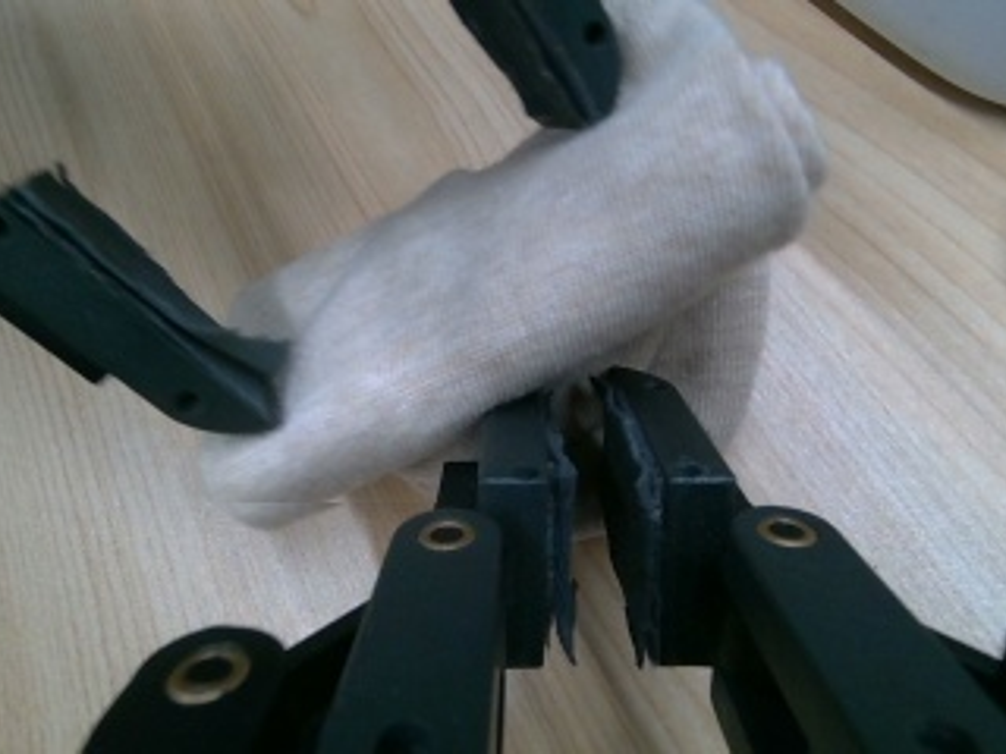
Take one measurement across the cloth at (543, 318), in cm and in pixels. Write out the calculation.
True size: about 7.8 cm
Edge pixels: (303, 510), (805, 110)
Size in the image = sqrt((805 - 303)^2 + (510 - 110)^2) = 642 px
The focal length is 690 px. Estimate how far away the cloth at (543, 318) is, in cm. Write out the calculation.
Depth = focal length * true size / size in the image = 690 * 7.8 / 642 = 8.4 cm
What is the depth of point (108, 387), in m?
0.136
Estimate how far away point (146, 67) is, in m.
0.176
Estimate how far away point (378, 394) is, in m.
0.079
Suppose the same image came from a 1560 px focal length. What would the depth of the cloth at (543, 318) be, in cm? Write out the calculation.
Depth = focal length * true size / size in the image = 1560 * 7.8 / 642 = 19.0 cm
